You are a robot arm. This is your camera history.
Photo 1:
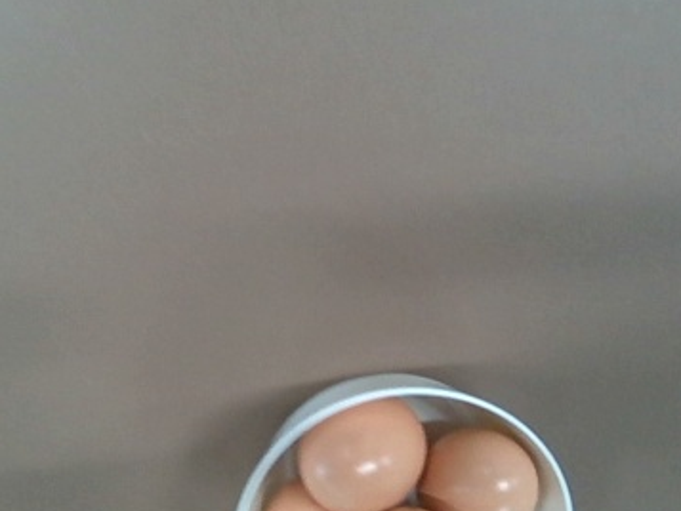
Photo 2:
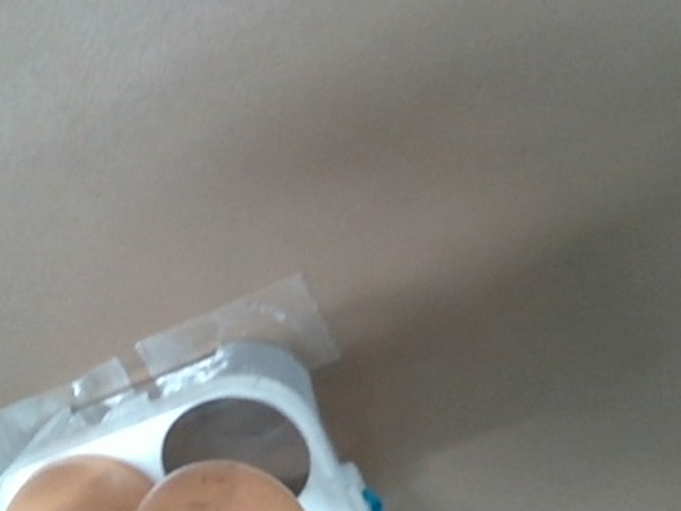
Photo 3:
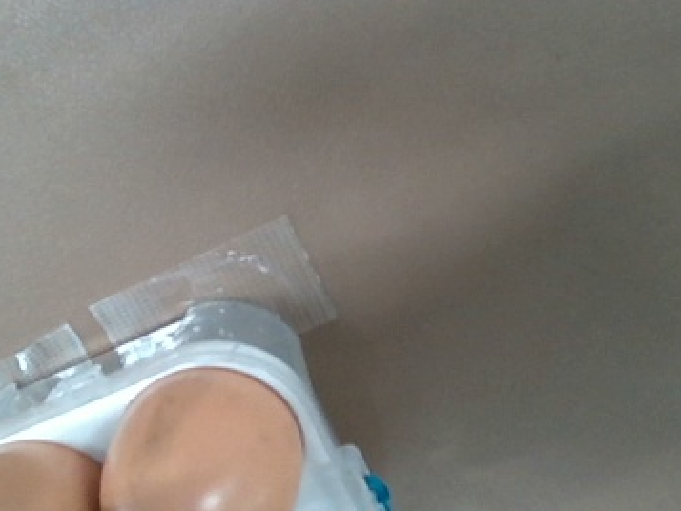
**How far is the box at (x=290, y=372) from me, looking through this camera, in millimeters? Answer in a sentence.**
Relative to the camera, the box at (x=290, y=372) sits at a depth of 167 millimeters.

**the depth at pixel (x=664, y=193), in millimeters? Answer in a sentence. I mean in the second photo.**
From the look of it, pixel (x=664, y=193) is 224 millimeters from the camera.

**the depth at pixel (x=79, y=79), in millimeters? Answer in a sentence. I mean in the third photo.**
The camera depth at pixel (x=79, y=79) is 172 millimeters.

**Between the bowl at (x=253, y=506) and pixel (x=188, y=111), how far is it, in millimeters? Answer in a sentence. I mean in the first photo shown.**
distance from pixel (x=188, y=111) to the bowl at (x=253, y=506) is roughly 142 millimeters

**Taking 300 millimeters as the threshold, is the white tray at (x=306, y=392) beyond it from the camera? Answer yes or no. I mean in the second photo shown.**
no

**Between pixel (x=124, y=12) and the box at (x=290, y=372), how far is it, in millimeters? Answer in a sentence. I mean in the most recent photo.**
The segment joining the box at (x=290, y=372) and pixel (x=124, y=12) has a length of 91 millimeters.

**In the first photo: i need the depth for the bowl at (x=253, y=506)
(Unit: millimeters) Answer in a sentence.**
The bowl at (x=253, y=506) is at a depth of 259 millimeters.

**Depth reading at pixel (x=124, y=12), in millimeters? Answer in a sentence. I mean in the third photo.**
The camera is separated from pixel (x=124, y=12) by 169 millimeters.

